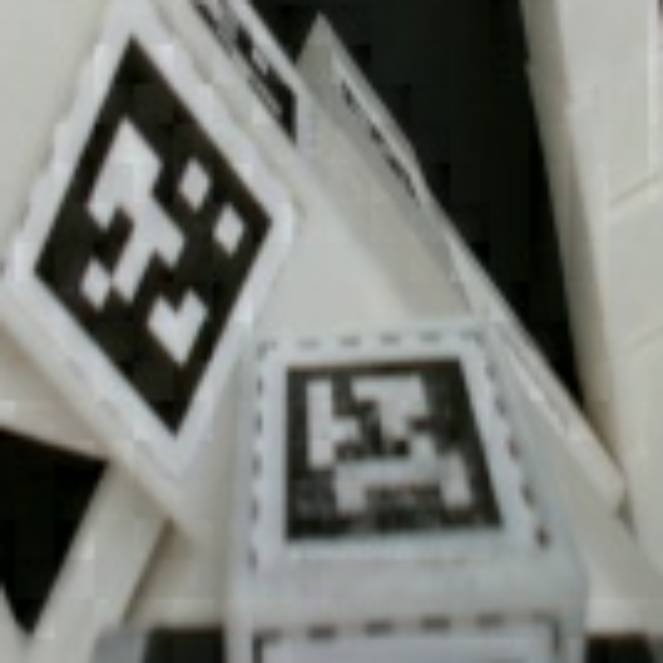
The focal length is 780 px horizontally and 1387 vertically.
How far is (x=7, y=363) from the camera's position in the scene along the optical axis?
104 millimetres

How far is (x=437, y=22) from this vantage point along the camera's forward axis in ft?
0.617

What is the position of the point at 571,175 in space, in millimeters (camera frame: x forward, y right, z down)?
(170, 53, -19)

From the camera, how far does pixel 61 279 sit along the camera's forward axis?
93 millimetres

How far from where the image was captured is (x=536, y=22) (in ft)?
0.567

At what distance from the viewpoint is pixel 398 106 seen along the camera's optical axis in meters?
0.191

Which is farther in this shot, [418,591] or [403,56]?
[403,56]

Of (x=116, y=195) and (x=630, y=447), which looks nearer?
(x=116, y=195)

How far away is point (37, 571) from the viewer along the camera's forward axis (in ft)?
0.687

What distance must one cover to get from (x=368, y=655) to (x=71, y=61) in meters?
0.052

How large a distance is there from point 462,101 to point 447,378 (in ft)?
0.382

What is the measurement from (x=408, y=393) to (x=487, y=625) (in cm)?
1.8

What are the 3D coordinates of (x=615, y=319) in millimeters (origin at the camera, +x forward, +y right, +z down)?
(174, 63, -2)

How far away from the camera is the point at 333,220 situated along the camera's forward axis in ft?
0.305

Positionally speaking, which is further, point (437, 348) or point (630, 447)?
point (630, 447)

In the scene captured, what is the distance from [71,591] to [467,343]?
61 mm

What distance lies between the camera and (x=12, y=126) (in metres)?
0.090

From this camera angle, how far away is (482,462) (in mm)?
76

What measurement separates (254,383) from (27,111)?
32mm

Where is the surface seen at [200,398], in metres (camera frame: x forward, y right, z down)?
(0.097, -0.016, 0.005)

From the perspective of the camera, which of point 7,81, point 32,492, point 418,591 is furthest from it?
point 32,492

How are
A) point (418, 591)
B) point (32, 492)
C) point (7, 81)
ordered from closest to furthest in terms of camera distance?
point (418, 591)
point (7, 81)
point (32, 492)
